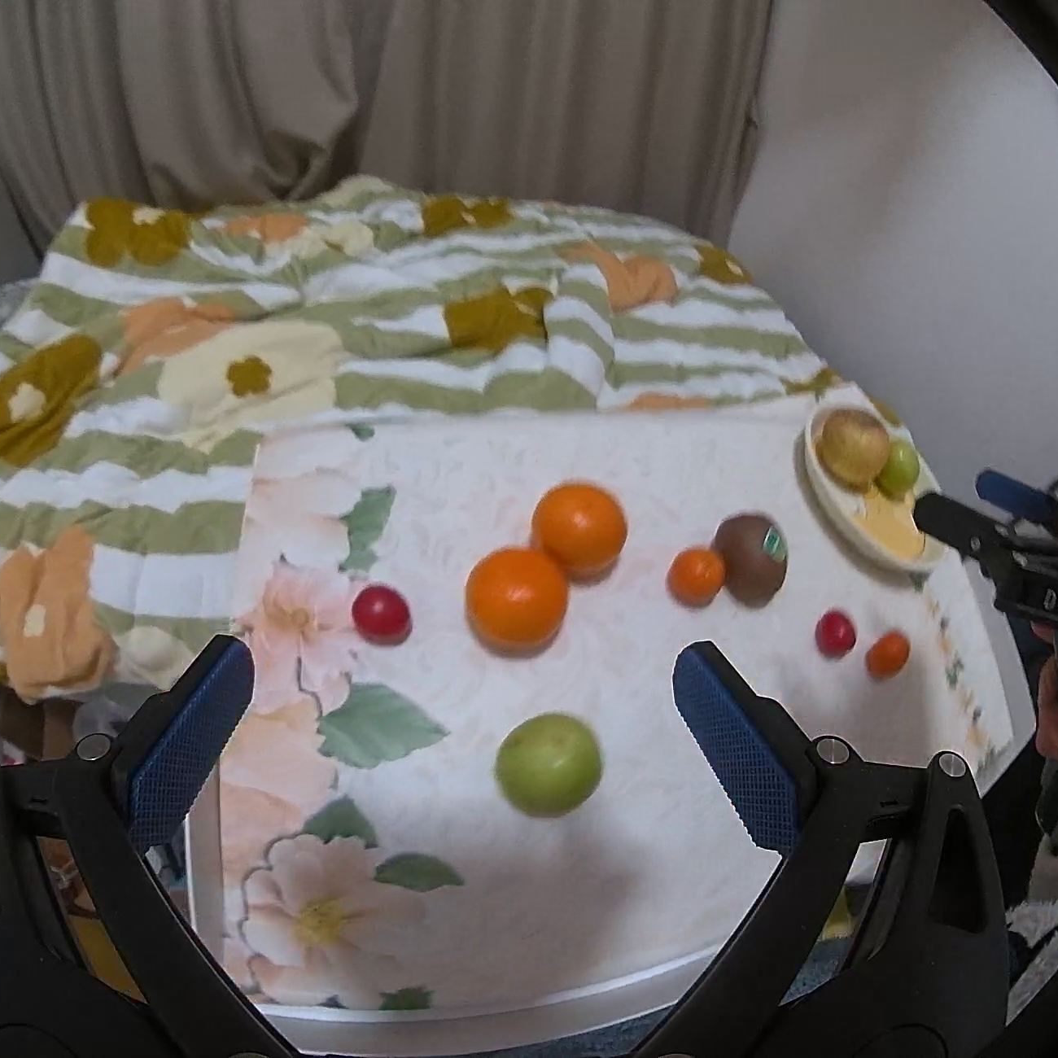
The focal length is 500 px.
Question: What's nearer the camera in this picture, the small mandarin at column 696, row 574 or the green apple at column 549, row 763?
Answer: The green apple.

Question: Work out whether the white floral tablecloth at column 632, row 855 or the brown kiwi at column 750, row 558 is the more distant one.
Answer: The brown kiwi.

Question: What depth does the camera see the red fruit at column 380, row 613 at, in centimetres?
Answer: About 26.8 cm.

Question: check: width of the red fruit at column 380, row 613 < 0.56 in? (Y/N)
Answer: N.

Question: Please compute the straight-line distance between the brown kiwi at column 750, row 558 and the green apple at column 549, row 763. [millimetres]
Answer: About 189 mm.

